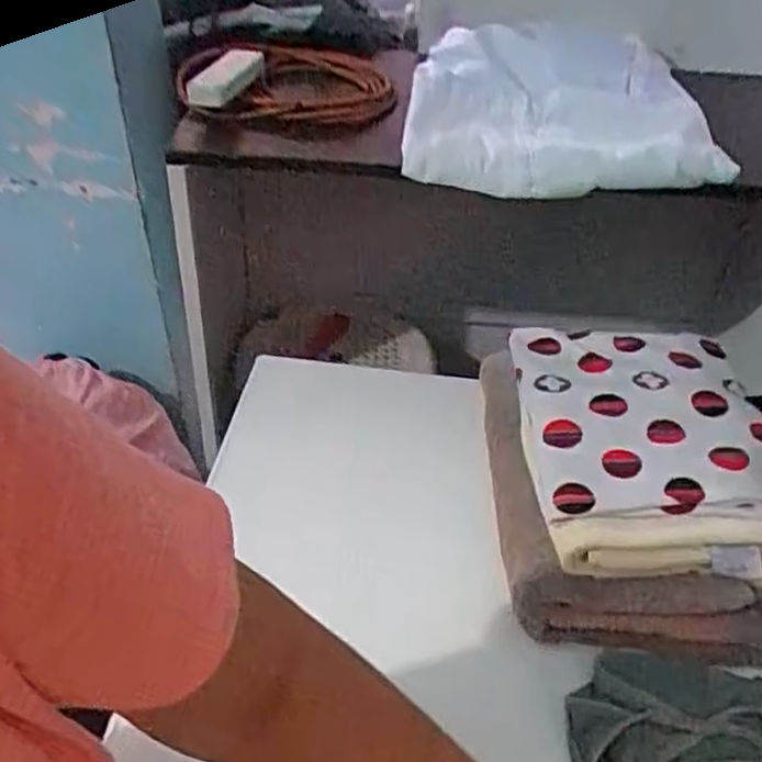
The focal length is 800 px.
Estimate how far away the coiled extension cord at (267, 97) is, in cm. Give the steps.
Opposite edges: (176, 78), (396, 93)
Actual size ≈ 24.2 cm
Size in the image = √((396 - 176)² + (93 - 78)²) = 221 px
Distance = focal length × actual size / size in the image = 800 × 24.2 / 221 = 87.6 cm
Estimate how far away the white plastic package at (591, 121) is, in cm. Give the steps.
Opposite edges: (402, 168), (740, 168)
Actual size ≈ 35.0 cm
Size in the image = 740 - 402 = 338 px
Distance = focal length × actual size / size in the image = 800 × 35.0 / 338 = 82.8 cm
